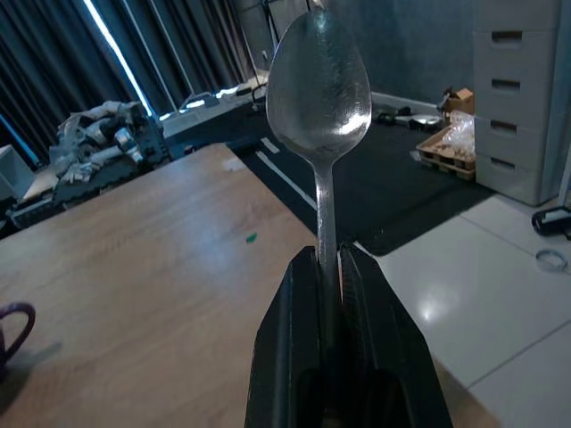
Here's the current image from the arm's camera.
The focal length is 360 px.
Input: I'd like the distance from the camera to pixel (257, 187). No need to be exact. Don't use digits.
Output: Forty-five centimetres
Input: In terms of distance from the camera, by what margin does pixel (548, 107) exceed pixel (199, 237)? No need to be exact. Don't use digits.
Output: Seventy-one centimetres
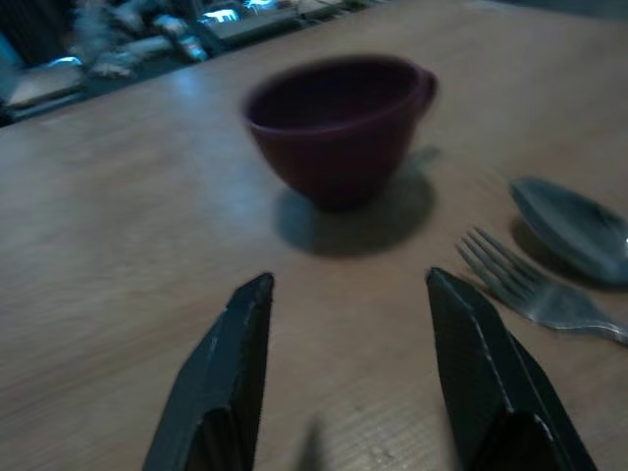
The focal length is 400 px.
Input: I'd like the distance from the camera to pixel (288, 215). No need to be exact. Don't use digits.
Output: Twenty-two centimetres
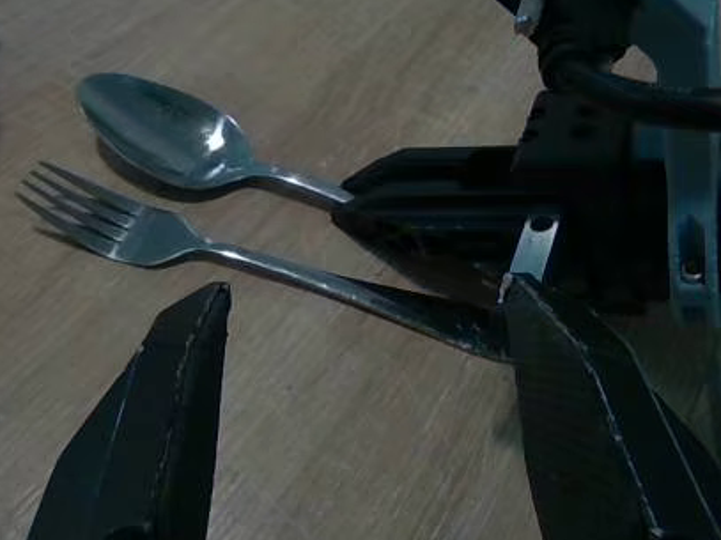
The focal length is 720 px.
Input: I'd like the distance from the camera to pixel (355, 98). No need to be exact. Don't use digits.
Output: Twenty-eight centimetres
